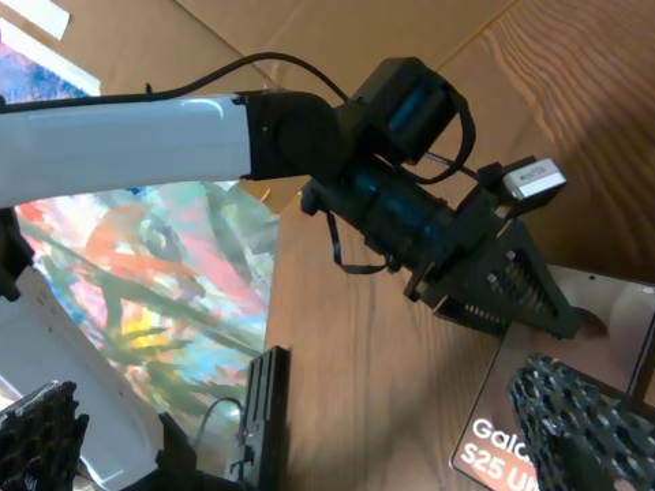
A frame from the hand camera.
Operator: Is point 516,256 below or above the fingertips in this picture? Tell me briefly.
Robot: Point 516,256 appears above the fingertips in the picture.
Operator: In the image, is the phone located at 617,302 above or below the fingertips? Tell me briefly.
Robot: In the image, the phone located at 617,302 is above the fingertips.
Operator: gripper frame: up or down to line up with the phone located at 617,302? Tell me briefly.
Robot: Go down.
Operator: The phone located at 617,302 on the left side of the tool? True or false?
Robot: False
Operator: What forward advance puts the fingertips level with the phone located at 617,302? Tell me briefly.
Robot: Approximately 174 mm.
